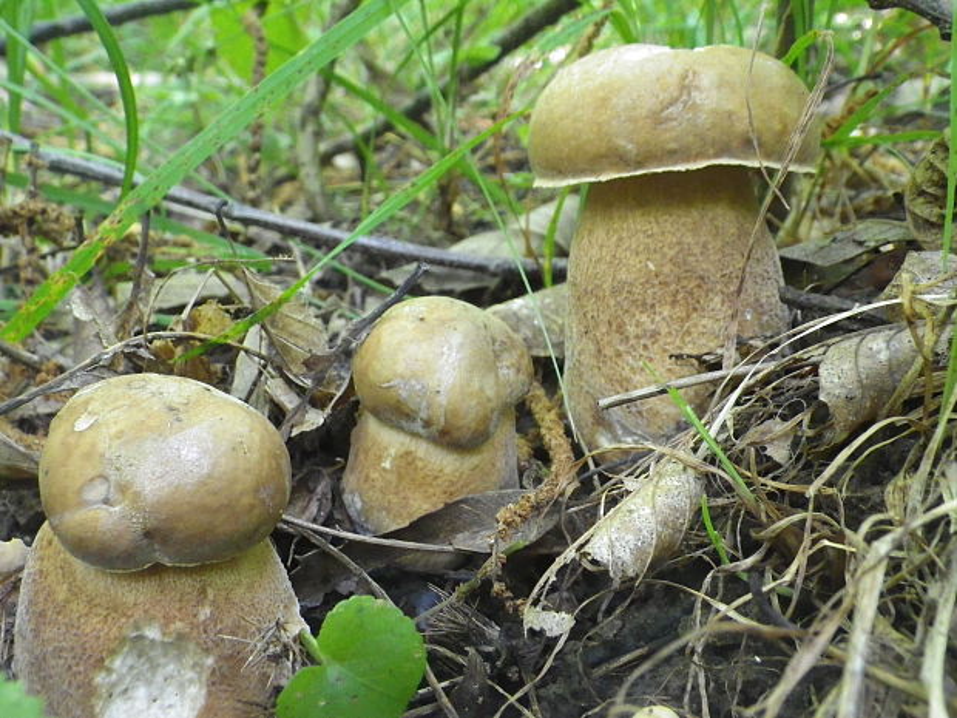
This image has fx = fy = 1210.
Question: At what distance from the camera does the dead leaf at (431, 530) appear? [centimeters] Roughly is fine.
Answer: 32 cm.

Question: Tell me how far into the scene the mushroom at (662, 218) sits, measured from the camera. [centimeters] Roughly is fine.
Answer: 34 cm.

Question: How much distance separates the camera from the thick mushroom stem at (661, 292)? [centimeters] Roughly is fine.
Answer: 35 cm.

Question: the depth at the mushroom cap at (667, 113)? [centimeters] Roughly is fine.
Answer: 31 cm.

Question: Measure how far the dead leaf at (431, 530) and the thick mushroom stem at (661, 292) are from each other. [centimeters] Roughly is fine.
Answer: 9 cm.

